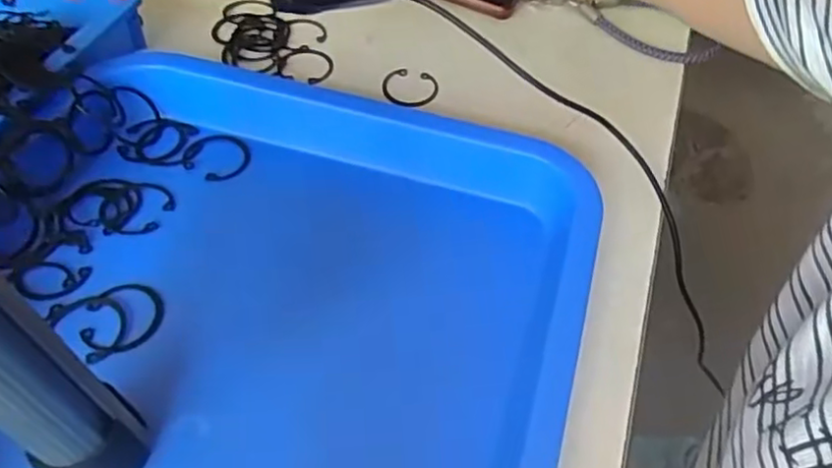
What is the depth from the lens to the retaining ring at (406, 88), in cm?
44.7
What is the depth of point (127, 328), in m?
0.316
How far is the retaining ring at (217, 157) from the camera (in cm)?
39.0
